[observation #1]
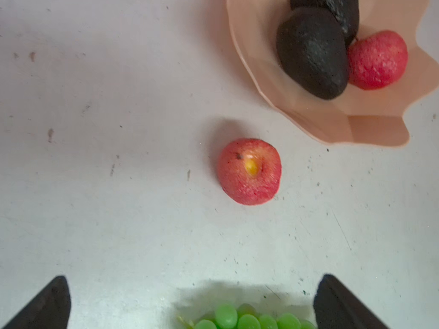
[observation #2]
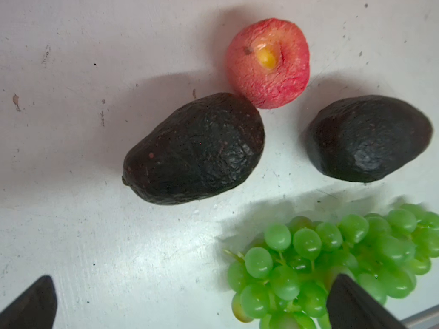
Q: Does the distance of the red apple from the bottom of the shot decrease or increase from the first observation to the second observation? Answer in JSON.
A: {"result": "increase"}
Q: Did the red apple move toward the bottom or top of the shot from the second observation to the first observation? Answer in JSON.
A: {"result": "bottom"}
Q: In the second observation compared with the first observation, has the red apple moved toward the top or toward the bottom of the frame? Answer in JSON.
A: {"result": "toward the top"}
